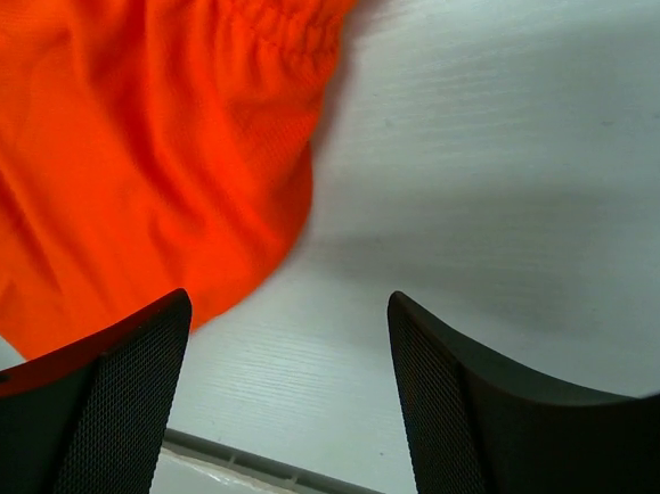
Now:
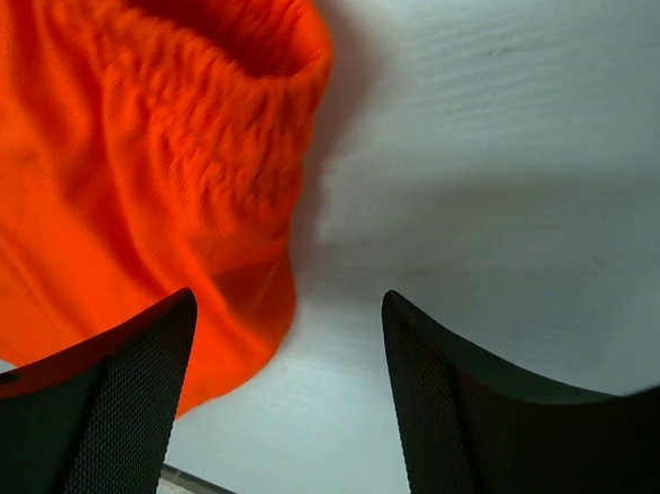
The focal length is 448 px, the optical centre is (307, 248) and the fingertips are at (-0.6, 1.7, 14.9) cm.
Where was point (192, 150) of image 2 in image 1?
out of view
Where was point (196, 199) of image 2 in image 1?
[244, 62]
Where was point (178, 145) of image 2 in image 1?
out of view
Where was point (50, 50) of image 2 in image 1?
out of view
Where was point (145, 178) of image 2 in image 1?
[182, 52]
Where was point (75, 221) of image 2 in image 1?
[98, 108]
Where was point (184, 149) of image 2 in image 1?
[238, 1]
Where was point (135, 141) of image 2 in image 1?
[180, 7]
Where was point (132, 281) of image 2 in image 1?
[147, 182]
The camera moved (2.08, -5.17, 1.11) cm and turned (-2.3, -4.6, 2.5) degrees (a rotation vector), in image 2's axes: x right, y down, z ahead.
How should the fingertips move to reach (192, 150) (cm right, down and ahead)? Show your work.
Same point in image 1: out of view, so can't triangulate
Depth ≈ 13.1 cm
Right of the camera = (x - centre x) * depth / focal length = (192 - 307) * 13.1 / 448 = -3.4 cm
Down from the camera = (y - centre y) * depth / focal length = (150 - 248) * 13.1 / 448 = -2.9 cm
Offset = (right, down, depth) - fingertips = (-3.4, -2.9, 13.1) - (-0.6, 1.7, 14.9) = (-2.8, -4.6, -1.8) cm
Between the fingers? no
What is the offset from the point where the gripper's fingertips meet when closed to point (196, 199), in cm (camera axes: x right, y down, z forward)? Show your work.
Same point in image 1: (244, 62)
Lens distortion: small
Without the rotation = (244, 62) rotated by (2.3, 4.6, -2.5) degrees = (271, 44)
Disparity in y = 44 - 199 = -155 px
Pixels from centre = 44 - 248 = -204 px
Depth = (focal length * move down - pixels from centre * move ahead) / disparity = (448 * (-5.17) - (-204) * 1.11) / (-155) = (-2316.16 - (-226.44)) / (-155) = -2089.72 / (-155) = 13.5 cm
Right of the camera = (x - centre x) * depth / focal length = (196 - 307) * 13.5 / 448 = -3.3 cm
Down from the camera = (y - centre y) * depth / focal length = (199 - 248) * 13.5 / 448 = -1.5 cm
Offset = (right, down, depth) - fingertips = (-3.3, -1.5, 13.5) - (-0.6, 1.7, 14.9) = (-2.7, -3.2, -1.4) cm
Between the fingers? no
